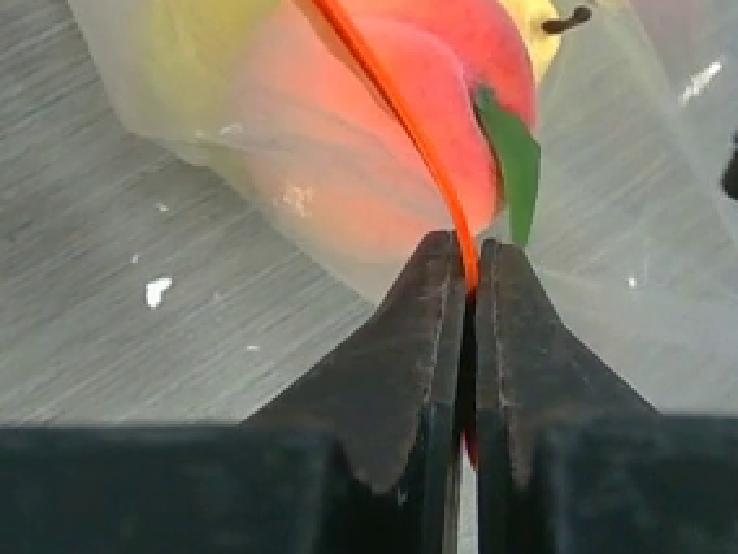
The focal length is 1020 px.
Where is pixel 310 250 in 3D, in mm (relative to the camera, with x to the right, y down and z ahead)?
(-20, -10, 358)

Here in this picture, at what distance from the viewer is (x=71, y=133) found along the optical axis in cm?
33.9

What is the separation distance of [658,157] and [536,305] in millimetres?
319

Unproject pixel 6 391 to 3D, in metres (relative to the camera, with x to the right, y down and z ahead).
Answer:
(-0.111, 0.034, 0.334)

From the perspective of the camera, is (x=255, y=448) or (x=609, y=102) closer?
(x=255, y=448)

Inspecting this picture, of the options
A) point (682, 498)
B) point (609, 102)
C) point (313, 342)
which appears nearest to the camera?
point (682, 498)

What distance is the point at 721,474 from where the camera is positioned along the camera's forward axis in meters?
0.034

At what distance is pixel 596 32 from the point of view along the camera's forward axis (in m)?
0.401

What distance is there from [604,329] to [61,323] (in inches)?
7.91

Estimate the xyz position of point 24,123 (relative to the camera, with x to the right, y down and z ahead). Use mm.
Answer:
(-109, -50, 334)

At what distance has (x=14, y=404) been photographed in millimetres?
335

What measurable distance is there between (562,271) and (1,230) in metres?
0.201

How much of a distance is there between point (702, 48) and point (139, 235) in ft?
0.803

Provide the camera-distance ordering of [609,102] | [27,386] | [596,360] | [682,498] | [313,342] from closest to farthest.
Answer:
[682,498], [596,360], [27,386], [313,342], [609,102]

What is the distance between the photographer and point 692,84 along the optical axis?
1.368 ft

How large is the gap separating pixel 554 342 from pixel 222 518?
0.071m

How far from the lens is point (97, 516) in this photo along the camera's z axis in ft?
0.115

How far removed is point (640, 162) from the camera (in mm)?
409

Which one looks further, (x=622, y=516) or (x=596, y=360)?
(x=596, y=360)

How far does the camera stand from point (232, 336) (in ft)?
1.168

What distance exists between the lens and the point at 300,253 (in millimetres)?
363
